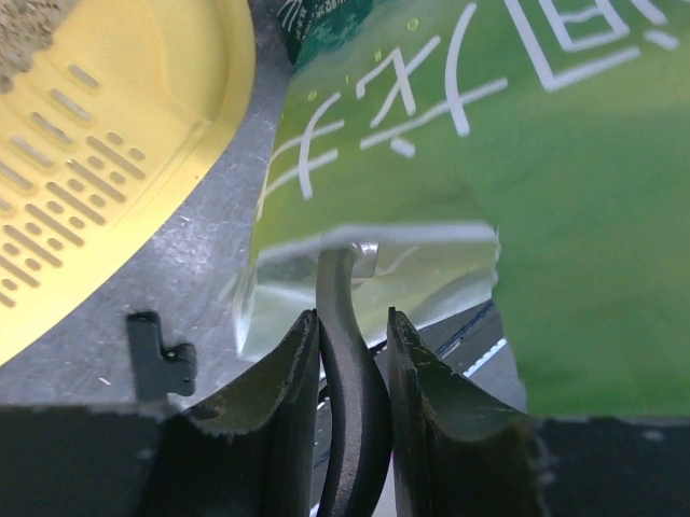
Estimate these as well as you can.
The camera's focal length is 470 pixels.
The scoop near (x=346, y=355) lies at roughly 12.0 cm from the camera.
From the lens, the spot at pixel (x=81, y=308) is about 31.2 cm away.
Relative to the camera, the spot at pixel (x=397, y=171) sits at a depth of 13.6 cm.
